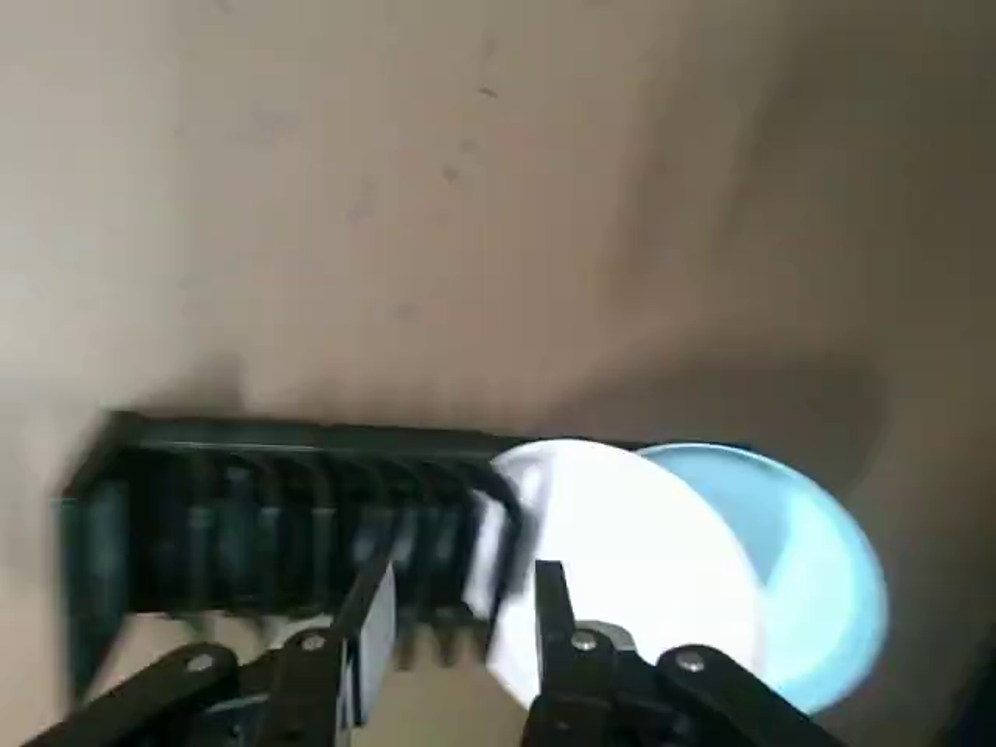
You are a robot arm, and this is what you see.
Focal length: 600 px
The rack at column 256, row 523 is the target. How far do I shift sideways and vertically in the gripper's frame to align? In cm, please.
left 12.0 centimetres, then down 4.1 centimetres

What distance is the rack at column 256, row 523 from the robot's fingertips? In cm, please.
20.0 centimetres

